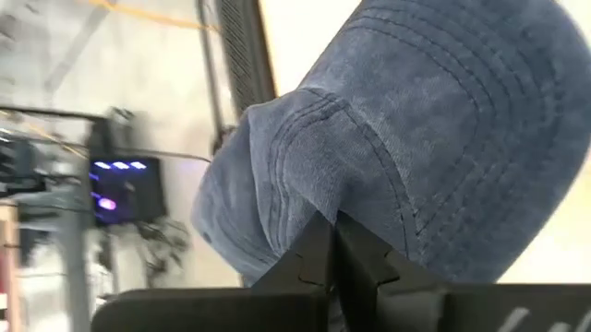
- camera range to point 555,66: 0.11m
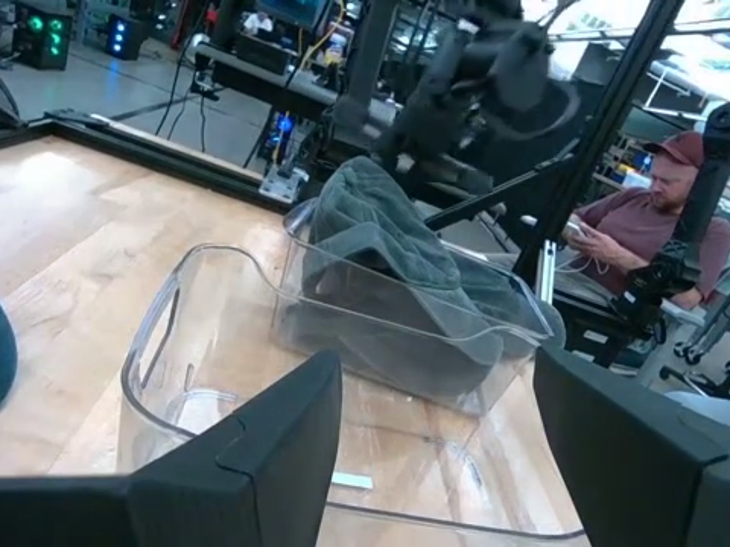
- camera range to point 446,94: 0.48m
